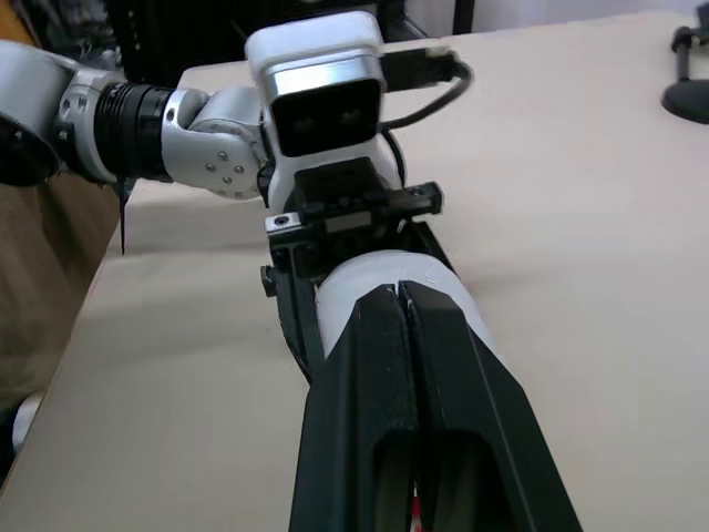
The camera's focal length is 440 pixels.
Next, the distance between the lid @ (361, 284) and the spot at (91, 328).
About 20.8 centimetres
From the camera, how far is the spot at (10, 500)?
About 18.7 centimetres
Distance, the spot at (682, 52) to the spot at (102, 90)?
About 64.3 centimetres
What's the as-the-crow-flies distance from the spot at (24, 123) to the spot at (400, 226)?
About 23.1 centimetres
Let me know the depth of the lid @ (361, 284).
About 13.5 centimetres
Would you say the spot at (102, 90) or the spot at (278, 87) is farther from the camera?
The spot at (102, 90)
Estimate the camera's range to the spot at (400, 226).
About 18.8 centimetres
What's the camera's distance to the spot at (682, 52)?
About 52.8 centimetres
